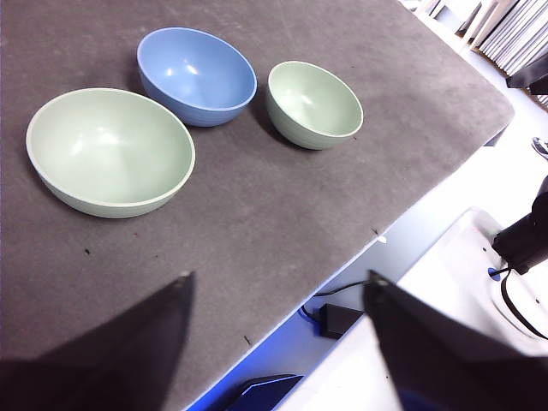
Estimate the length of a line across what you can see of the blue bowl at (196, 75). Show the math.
Actual size ≈ 13.6 cm
Edges: (144, 37), (242, 110)
Apparent size = sqrt((242 - 144)^2 + (110 - 37)^2) = 122 px
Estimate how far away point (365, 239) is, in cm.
47.2
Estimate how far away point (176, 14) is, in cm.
59.1
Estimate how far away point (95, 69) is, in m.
0.46
